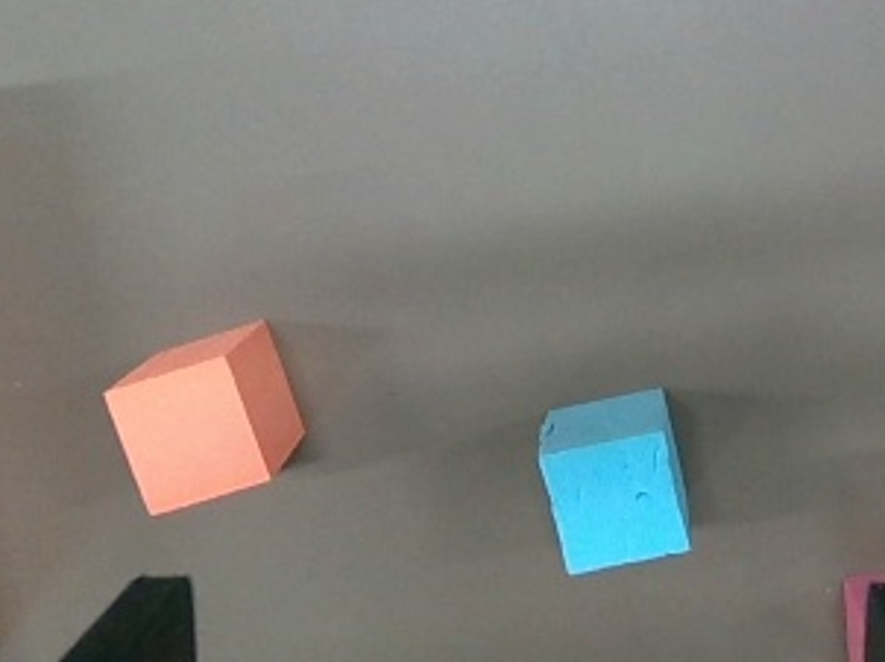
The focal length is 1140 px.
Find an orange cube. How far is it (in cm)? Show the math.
Position in the image: (209, 423)
Edges: (123, 449), (288, 390)
Size in the image = √((288 - 123)² + (449 - 390)²) = 175 px
Physical size ≈ 7.9 cm
Depth = focal length · physical size / size in the image = 1140 · 7.9 / 175 = 51.5 cm
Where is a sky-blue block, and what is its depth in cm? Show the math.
Position in the image: (608, 452)
Edges: (597, 403), (629, 561)
Size in the image = √((629 - 597)² + (561 - 403)²) = 161 px
Physical size ≈ 7.4 cm
Depth = focal length · physical size / size in the image = 1140 · 7.4 / 161 = 52.4 cm
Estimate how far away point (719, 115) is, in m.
0.545
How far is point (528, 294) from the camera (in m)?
0.560
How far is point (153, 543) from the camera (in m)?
0.582
